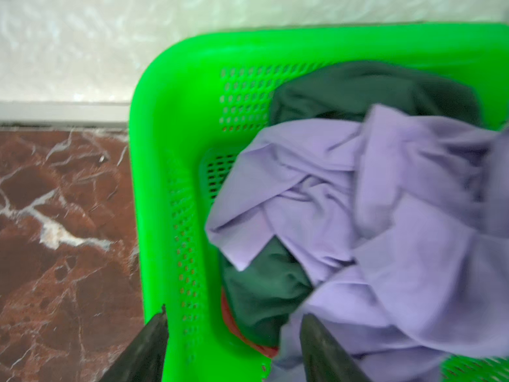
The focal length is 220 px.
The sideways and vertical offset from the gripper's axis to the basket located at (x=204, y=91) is 0.8 in to the left and 3.1 in up.
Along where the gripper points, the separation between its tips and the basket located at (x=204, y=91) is 5.1 in.
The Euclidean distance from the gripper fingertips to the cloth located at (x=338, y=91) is 6.8 in.
